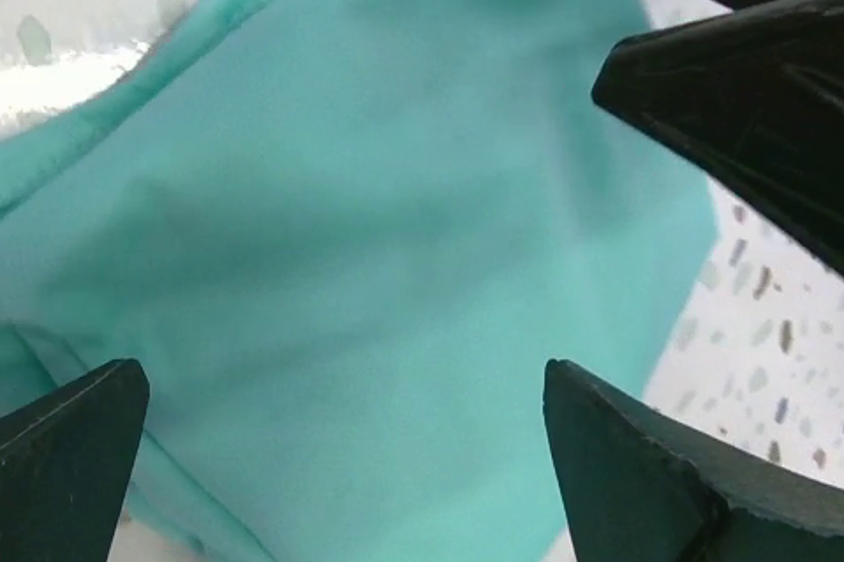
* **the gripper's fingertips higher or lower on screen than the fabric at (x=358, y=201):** lower
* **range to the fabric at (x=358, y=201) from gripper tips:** 6 centimetres
